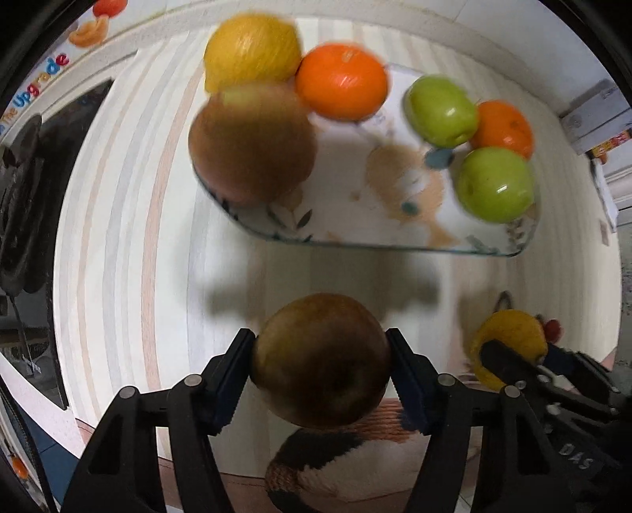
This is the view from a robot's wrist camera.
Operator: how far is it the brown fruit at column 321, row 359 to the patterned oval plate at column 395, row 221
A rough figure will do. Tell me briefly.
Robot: ~4 inches
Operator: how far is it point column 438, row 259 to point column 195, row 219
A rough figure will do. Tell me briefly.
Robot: ~7 inches
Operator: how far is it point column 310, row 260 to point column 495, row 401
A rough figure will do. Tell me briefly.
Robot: ~5 inches
